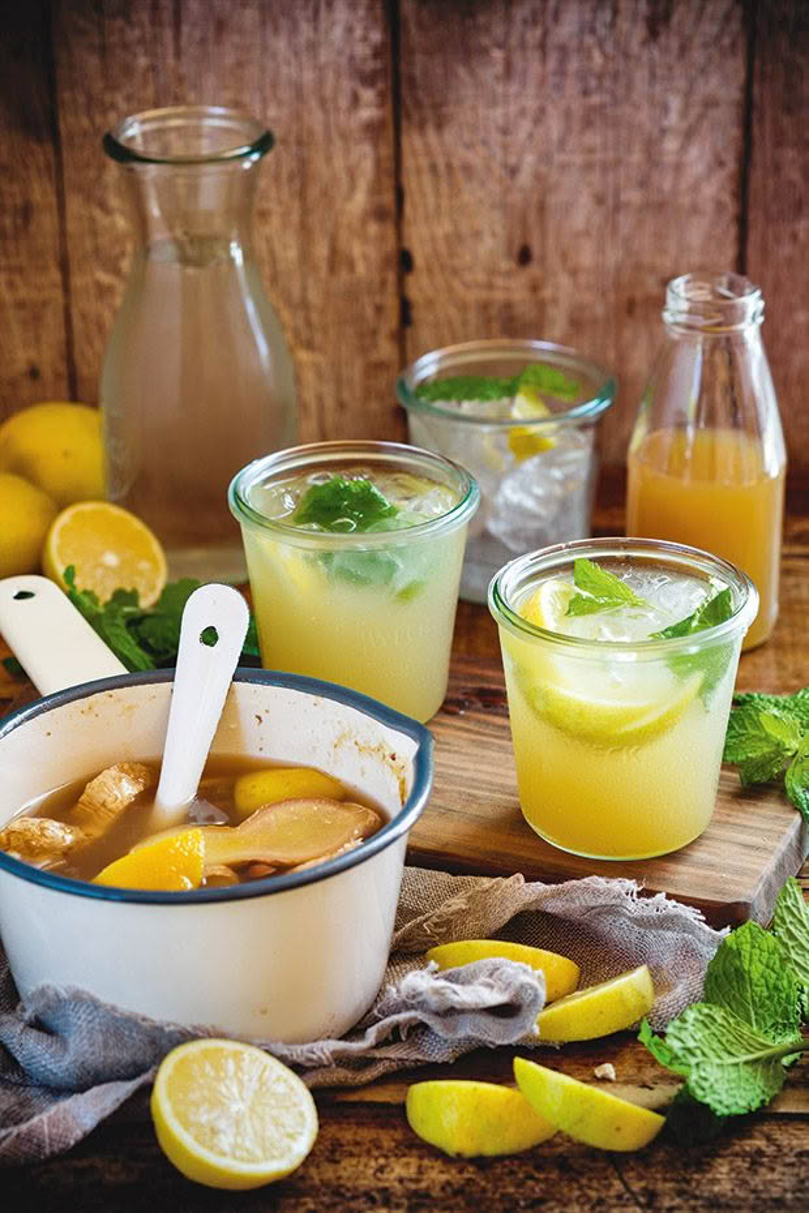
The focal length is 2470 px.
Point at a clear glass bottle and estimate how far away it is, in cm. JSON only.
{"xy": [191, 337], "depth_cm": 111.3}
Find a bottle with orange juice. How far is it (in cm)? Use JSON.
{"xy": [713, 437], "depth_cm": 107.3}
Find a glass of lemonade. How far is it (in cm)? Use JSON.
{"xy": [620, 688], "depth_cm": 89.9}
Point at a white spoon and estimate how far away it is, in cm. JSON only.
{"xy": [197, 697], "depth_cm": 89.8}
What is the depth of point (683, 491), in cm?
106.7
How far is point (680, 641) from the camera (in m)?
0.892
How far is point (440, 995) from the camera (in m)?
0.844
